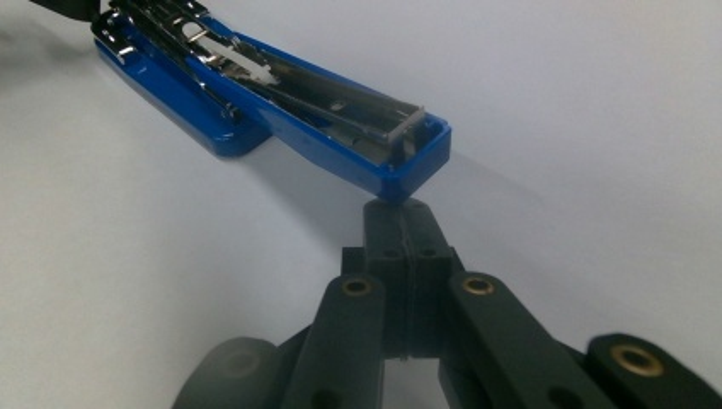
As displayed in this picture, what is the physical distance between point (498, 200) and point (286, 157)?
3.37 inches

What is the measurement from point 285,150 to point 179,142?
0.161 ft

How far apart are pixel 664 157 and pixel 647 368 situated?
0.126 meters

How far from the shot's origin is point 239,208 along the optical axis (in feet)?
0.466

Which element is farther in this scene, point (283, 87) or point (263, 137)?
point (263, 137)

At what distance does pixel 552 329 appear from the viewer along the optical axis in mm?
111

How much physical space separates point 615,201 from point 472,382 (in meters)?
0.106

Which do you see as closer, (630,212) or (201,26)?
(630,212)

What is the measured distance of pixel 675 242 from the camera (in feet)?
0.405

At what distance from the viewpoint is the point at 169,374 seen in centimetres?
11.1

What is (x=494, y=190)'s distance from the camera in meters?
0.140

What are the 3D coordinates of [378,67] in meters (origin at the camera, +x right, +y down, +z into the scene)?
(0.010, -0.069, 0.183)

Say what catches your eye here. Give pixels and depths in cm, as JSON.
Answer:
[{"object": "stapler", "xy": [341, 128], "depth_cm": 9.5}]

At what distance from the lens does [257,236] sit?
0.135 m

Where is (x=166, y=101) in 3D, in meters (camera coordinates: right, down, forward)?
(-0.087, -0.047, 0.166)

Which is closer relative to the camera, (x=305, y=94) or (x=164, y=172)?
(x=305, y=94)

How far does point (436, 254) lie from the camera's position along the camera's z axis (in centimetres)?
7.8

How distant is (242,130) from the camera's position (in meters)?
0.151
